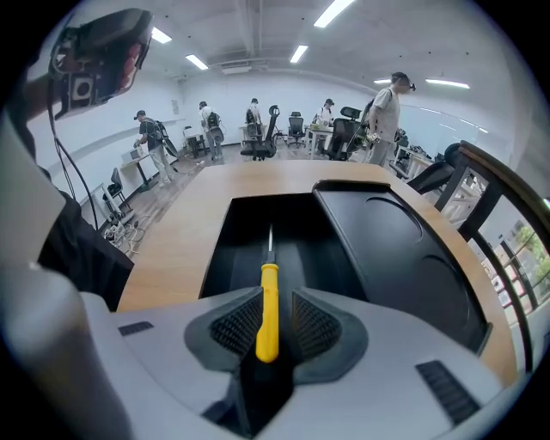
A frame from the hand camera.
Q1. Camera-to-point (337, 187) range? (Unit: inches) Reply in plain English.
A1. The depth of point (337, 187) is 6.6 in.

Q2. Between point (200, 210) and point (237, 138), what's the distance? (Unit: inches) Reply in plain English.
A2. Taking depth into account, point (200, 210) and point (237, 138) are 203.7 in apart.

Q3. From where this photo was taken, how far away is the yellow screwdriver? (Unit: inches) Reply in plain English.
A3. In camera coordinates, the yellow screwdriver has a depth of 4.2 in.

